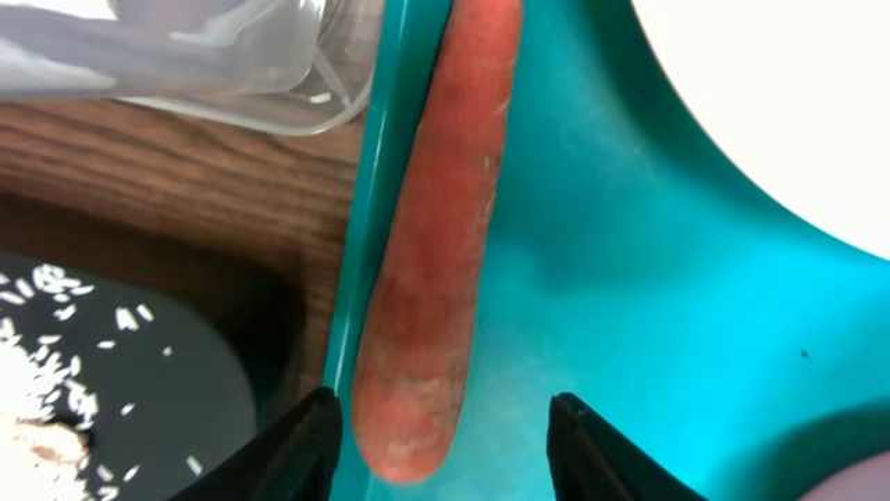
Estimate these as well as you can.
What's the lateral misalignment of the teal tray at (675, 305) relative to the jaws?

Right by 6.2 cm.

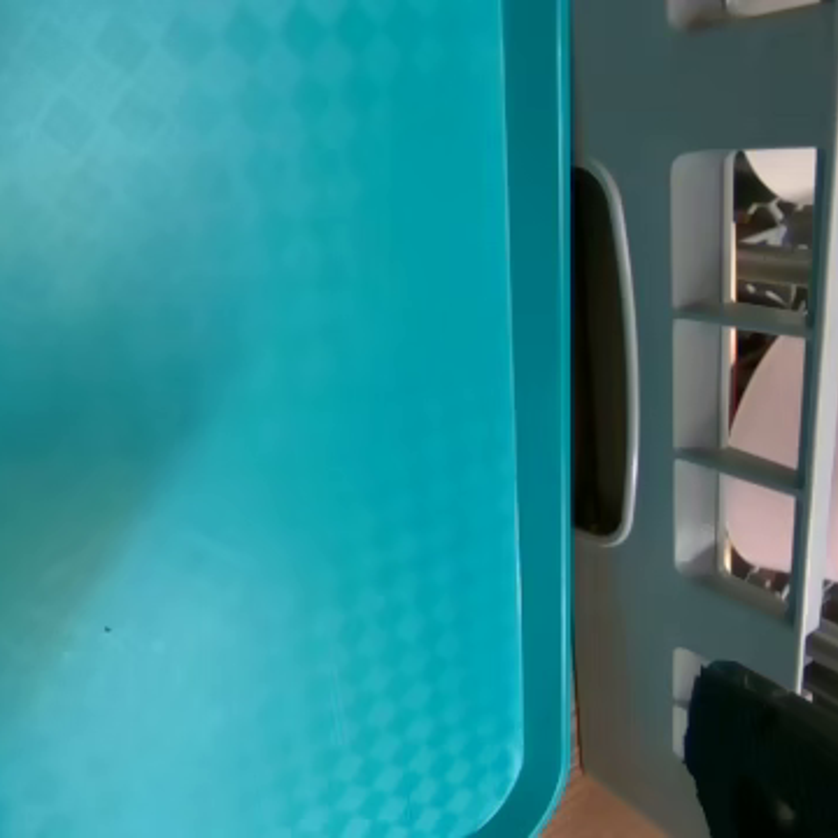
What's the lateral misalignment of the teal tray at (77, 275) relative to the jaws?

Left by 6.9 cm.

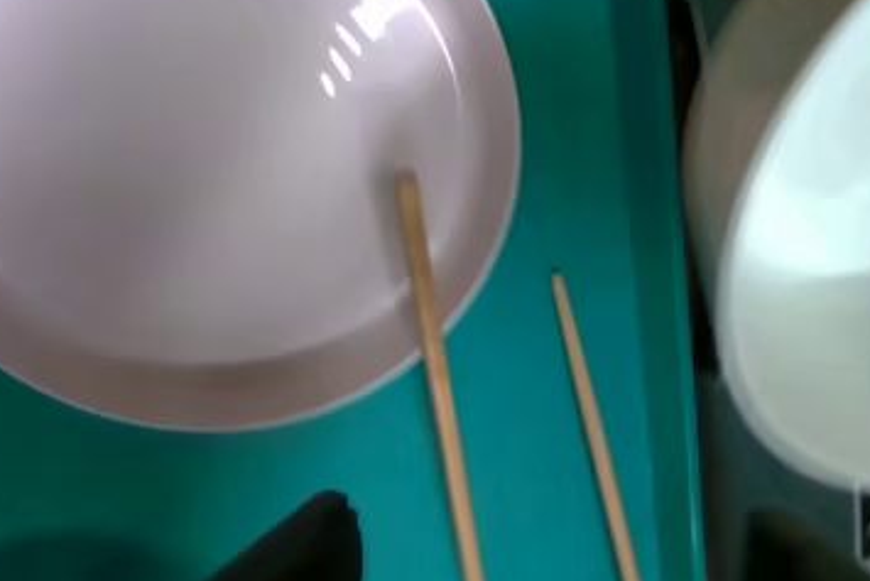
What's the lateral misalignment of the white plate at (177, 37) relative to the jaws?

Left by 11.6 cm.

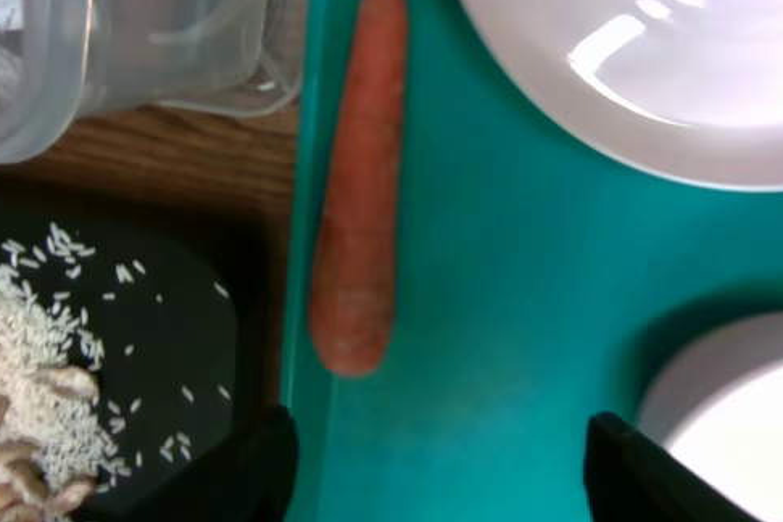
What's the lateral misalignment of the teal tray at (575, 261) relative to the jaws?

Right by 4.7 cm.

